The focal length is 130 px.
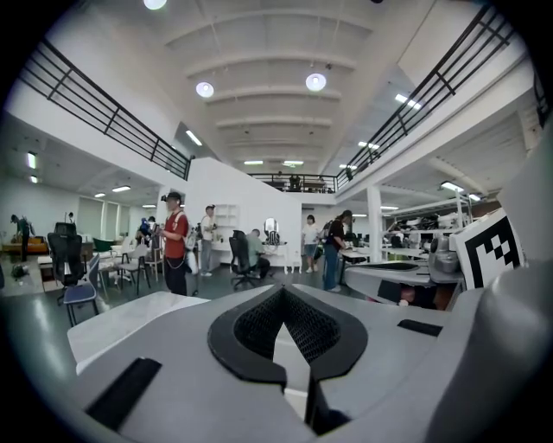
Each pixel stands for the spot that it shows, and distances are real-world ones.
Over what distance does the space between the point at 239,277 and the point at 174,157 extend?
3941 mm

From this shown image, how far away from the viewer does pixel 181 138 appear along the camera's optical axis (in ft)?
14.186

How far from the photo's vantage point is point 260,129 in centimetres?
503.3

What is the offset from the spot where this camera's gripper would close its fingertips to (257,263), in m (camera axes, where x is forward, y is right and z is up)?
(2.299, -0.424, -0.756)

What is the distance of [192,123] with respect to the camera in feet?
11.286

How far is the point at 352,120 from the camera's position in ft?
10.684

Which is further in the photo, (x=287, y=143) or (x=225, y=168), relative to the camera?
(x=287, y=143)

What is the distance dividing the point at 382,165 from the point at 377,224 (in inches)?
52.09

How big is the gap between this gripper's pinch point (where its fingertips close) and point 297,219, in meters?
3.484

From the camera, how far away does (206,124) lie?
13.500 feet

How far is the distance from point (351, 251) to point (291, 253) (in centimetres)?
157.3

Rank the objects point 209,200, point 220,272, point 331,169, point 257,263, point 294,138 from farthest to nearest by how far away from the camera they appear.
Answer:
point 331,169 → point 294,138 → point 209,200 → point 220,272 → point 257,263

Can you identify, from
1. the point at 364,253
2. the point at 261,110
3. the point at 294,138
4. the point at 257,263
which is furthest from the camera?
the point at 294,138

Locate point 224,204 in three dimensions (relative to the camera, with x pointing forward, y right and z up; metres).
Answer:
(3.473, -1.552, 0.464)

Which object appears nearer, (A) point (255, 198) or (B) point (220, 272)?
(B) point (220, 272)

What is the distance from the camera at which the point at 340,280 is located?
89.89 inches

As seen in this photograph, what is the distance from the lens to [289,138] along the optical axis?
5.553m

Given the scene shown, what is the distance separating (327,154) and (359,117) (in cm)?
248.3

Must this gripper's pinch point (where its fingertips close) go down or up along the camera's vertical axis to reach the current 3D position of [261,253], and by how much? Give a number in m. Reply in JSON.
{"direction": "down", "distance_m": 0.594}

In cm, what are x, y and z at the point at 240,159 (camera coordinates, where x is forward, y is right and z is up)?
(690.8, -223.6, 352.8)

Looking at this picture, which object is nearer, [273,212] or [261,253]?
[261,253]

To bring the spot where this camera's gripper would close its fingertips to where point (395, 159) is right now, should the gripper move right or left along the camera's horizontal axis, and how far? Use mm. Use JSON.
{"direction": "right", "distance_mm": 2312}

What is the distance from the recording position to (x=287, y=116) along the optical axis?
4473mm

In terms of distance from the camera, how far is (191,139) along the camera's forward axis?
15.205ft

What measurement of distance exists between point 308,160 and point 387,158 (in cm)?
549.6

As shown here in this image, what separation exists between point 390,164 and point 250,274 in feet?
12.235

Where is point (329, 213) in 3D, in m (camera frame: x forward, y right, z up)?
(5.344, 2.122, 0.336)
